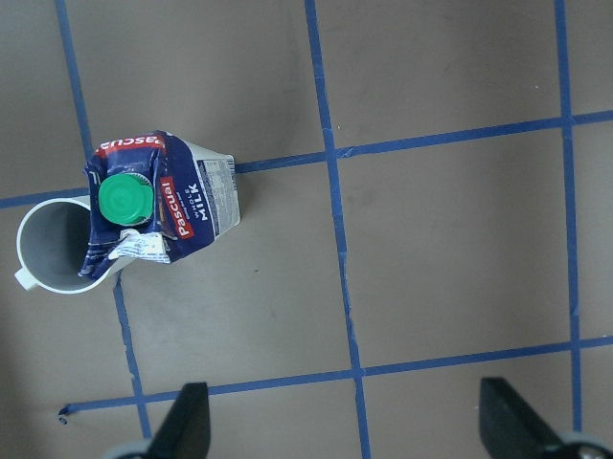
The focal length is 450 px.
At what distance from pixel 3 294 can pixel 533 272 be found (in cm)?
57.3

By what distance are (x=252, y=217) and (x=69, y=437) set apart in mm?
337

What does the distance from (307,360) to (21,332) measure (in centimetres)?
32.0

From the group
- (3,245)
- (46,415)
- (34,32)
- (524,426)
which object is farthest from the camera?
(46,415)

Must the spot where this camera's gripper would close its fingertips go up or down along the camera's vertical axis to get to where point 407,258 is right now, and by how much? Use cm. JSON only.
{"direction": "up", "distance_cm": 2.7}

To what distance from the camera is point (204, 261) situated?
476 millimetres

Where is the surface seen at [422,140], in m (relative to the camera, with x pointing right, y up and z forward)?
(0.116, 0.091, 0.452)

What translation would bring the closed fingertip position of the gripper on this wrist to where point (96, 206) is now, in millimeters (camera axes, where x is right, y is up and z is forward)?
(-144, 72, 117)

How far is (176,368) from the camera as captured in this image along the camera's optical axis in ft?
1.63

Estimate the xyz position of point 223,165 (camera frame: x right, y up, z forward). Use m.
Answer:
(-0.079, 0.059, 0.415)

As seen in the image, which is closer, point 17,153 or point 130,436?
point 17,153

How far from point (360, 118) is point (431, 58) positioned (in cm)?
8.9

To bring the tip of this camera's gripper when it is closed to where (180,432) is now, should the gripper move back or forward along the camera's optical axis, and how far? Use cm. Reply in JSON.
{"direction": "back", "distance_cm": 4.5}

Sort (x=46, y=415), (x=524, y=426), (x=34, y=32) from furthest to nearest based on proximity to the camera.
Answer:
1. (x=46, y=415)
2. (x=34, y=32)
3. (x=524, y=426)

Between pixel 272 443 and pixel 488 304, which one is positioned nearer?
pixel 488 304

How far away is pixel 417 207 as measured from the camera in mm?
463

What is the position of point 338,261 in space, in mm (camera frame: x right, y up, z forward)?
(32, -34, 474)

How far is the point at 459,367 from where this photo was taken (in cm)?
49.2

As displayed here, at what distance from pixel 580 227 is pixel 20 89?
59.4cm

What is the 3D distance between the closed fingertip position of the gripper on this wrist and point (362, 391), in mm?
363

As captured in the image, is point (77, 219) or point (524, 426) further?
point (77, 219)

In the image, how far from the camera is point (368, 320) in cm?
48.4

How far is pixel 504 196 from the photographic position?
18.10 inches

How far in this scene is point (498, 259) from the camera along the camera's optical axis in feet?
1.54

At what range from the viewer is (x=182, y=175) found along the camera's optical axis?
0.33 meters

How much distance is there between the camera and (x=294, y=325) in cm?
48.6

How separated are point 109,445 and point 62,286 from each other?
0.774 ft
